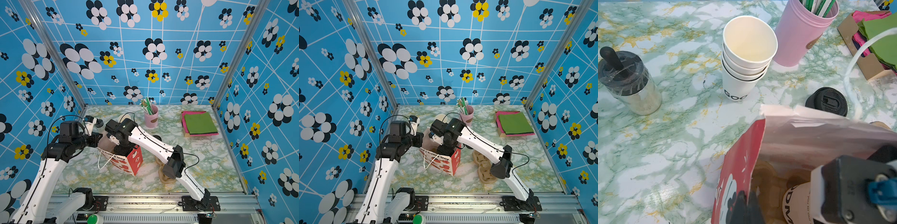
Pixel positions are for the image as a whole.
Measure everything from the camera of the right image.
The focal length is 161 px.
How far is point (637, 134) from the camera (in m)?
0.32
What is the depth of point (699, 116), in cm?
35.5
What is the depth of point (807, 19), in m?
0.33
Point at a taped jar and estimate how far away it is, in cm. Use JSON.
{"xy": [629, 83], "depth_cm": 24.1}
